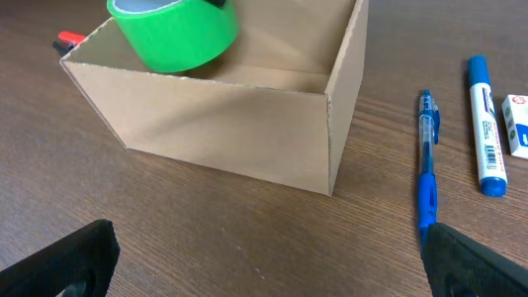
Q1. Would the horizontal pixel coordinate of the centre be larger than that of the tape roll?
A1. Yes.

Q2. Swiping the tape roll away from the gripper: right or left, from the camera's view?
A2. Left.

